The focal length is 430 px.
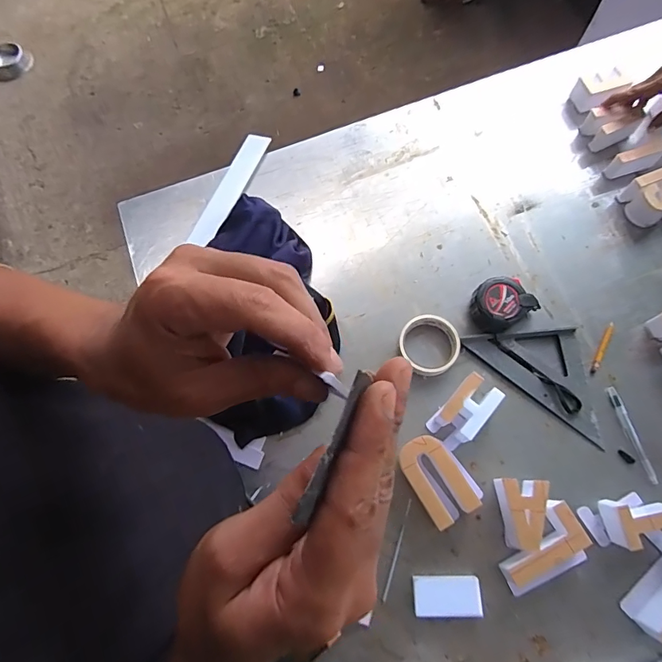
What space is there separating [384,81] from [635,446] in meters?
1.896

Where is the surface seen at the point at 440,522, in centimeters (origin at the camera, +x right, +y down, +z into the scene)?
(14.1, 24.6, 55.1)

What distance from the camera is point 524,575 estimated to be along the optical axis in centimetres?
53.0

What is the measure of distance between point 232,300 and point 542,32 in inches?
94.35

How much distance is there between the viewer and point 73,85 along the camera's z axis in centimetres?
206.6

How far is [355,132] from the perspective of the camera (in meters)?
0.822

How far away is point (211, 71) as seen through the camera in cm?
205.7

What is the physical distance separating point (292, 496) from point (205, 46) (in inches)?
98.93

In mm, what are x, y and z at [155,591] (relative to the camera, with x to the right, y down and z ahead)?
(-114, 169, 279)

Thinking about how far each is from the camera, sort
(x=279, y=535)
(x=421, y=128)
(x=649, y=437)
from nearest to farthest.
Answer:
(x=279, y=535) < (x=649, y=437) < (x=421, y=128)

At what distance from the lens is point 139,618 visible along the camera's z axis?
0.839ft

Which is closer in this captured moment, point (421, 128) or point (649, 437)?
point (649, 437)

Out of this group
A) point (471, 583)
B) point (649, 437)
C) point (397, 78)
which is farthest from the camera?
point (397, 78)

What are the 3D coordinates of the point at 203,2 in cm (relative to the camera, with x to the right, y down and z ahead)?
(-65.9, -170.3, 222.6)

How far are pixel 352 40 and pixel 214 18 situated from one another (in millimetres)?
724

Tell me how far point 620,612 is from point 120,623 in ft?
2.013

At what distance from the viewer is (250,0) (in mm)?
2212

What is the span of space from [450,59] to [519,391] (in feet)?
6.263

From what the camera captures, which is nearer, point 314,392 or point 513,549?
point 314,392

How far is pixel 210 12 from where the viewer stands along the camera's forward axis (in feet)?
7.184

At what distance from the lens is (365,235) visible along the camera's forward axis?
74.8 centimetres

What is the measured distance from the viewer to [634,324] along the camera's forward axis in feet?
2.221

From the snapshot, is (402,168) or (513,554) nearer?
(513,554)
